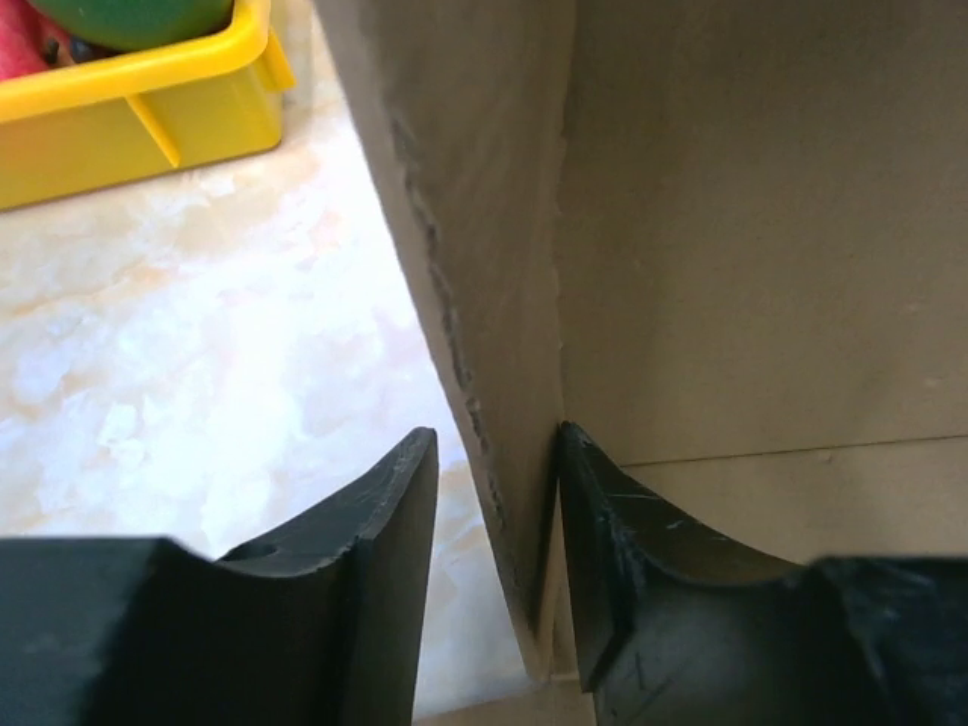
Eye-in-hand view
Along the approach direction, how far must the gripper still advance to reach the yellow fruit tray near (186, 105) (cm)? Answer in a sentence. Moving straight along its axis, the tool tip reaches the level of the yellow fruit tray near (186, 105) after 17.7 centimetres.
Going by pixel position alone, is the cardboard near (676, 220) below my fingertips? No.
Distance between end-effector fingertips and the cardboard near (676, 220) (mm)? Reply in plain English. Straight-line range from the fingertips to the cardboard near (676, 220): 68 millimetres.
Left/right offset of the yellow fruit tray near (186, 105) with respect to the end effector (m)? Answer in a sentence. The arm's lateral step to align the jaws with the yellow fruit tray near (186, 105) is 0.141 metres left.
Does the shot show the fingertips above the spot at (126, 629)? Yes.
